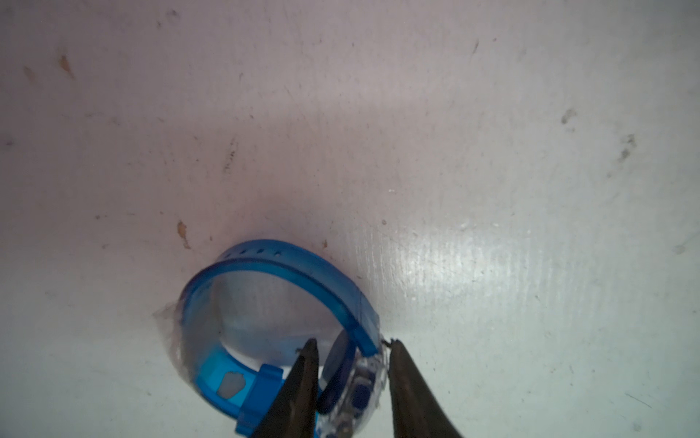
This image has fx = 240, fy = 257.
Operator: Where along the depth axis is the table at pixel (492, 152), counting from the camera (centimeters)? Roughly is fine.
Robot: 10
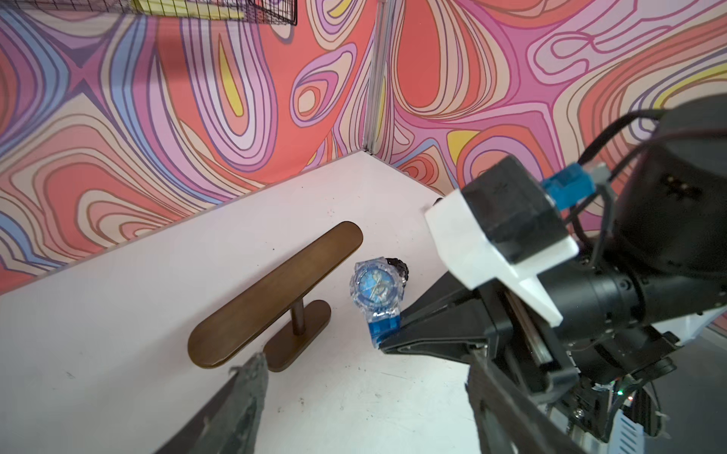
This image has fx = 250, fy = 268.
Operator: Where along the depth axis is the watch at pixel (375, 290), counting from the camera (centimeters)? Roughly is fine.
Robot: 18
